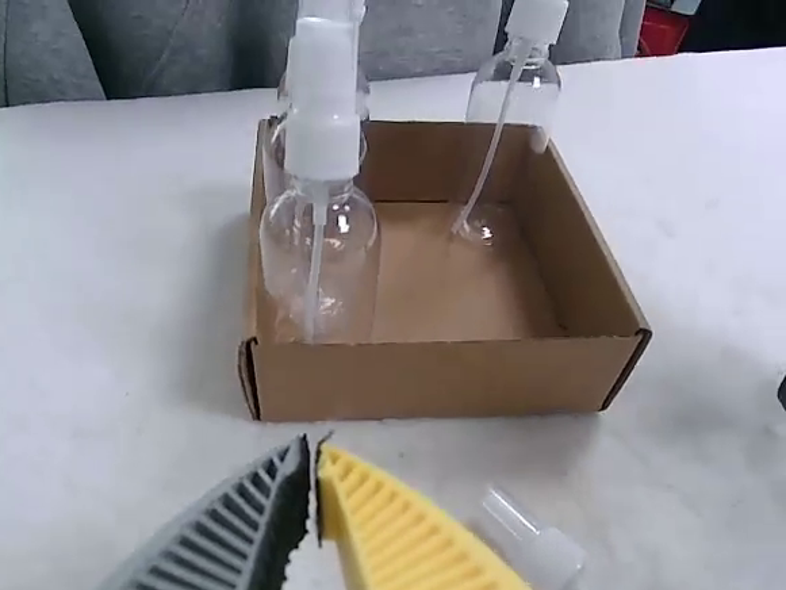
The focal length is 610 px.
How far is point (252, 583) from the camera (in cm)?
9.0
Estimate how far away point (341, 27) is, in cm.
17.6
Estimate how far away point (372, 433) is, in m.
0.27
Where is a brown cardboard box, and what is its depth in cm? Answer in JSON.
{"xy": [525, 325], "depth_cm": 31.6}
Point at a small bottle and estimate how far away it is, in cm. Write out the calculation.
Position in the image: (517, 84)
Edge pixels: (467, 109), (549, 127)
Span in the image = sqrt((549 - 467)**2 + (127 - 109)**2) = 84 px
Real span ~ 4.6 cm
Depth = focal length * real span / span in the image = 610 * 4.6 / 84 = 33.4 cm
